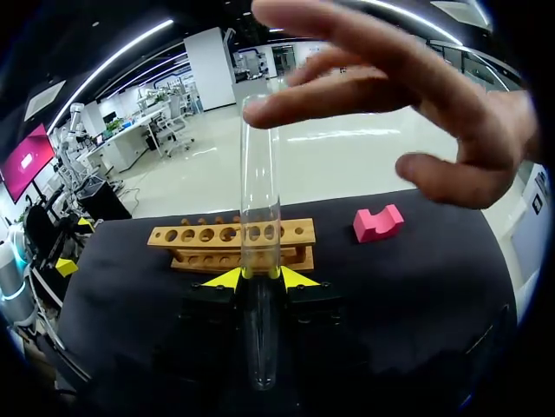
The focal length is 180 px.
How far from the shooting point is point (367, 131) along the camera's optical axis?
2379 millimetres

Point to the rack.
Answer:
(230, 239)

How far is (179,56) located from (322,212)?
628.7cm

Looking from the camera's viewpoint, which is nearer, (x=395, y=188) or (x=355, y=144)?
(x=395, y=188)

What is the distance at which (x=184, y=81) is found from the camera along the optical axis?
13.720 ft

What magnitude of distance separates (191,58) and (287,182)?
4515mm

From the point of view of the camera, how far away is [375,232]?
25.1 centimetres

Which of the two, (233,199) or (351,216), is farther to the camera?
(233,199)

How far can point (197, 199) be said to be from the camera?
1743mm

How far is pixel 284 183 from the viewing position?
5.695 feet

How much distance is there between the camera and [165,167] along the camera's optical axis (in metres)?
2.433

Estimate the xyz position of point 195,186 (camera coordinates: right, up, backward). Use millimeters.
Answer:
(-779, 176, -1909)

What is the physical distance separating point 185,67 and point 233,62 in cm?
162.7

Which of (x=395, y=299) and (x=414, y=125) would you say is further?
(x=414, y=125)

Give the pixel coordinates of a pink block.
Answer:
[377,222]

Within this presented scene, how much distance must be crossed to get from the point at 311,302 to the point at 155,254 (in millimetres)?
349

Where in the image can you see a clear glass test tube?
[261, 200]

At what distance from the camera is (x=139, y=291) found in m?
0.251

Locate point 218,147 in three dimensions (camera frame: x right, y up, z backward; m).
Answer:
(-0.699, 0.812, -2.560)

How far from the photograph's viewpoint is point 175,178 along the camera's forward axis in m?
2.114
